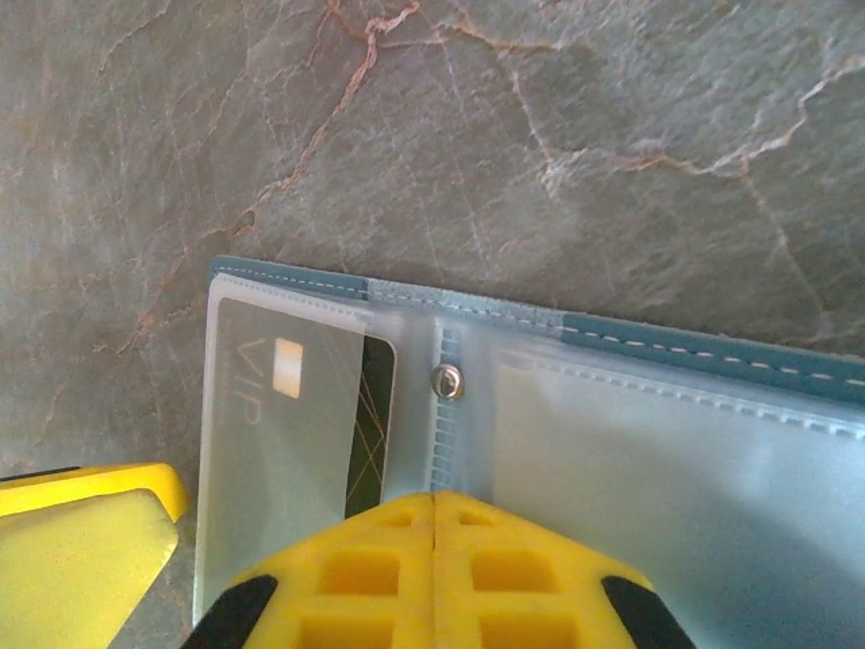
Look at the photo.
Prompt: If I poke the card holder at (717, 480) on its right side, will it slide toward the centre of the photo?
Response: yes

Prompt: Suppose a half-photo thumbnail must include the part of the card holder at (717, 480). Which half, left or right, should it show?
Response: right

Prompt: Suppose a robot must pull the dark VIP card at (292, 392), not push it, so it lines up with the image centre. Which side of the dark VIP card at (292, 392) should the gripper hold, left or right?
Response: right

